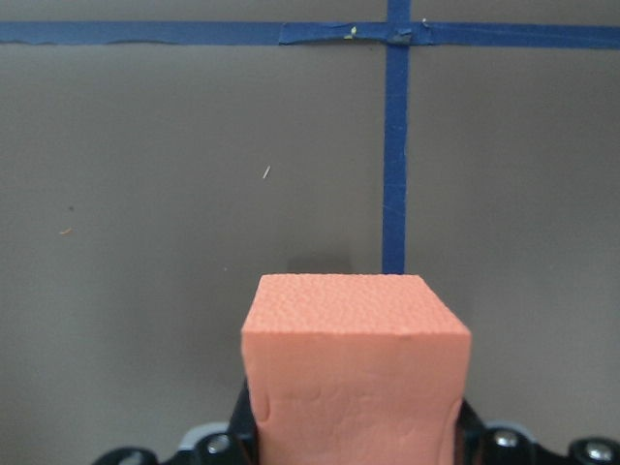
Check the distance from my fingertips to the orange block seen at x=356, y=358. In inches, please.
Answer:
1.9 in.
